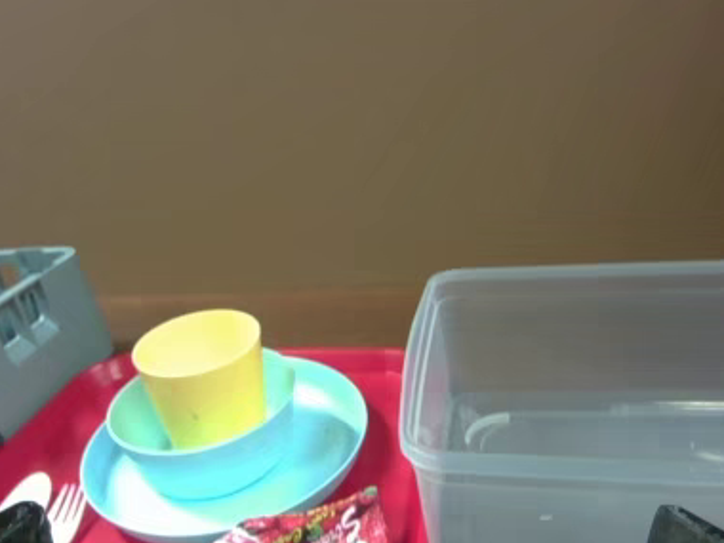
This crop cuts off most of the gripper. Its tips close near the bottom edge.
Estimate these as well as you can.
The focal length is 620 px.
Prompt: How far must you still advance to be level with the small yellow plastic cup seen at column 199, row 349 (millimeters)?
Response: 241

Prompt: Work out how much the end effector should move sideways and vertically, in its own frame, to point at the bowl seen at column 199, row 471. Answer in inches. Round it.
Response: left 3; down 6

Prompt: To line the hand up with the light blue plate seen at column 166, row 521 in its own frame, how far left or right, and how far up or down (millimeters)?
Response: left 104; down 183

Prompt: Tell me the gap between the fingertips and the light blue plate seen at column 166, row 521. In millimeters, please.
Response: 286

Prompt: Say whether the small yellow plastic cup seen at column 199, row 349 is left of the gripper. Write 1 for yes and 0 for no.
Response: 1

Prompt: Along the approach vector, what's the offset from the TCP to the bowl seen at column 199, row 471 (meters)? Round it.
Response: 0.20

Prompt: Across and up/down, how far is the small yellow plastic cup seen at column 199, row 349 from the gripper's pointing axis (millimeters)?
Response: left 87; down 99

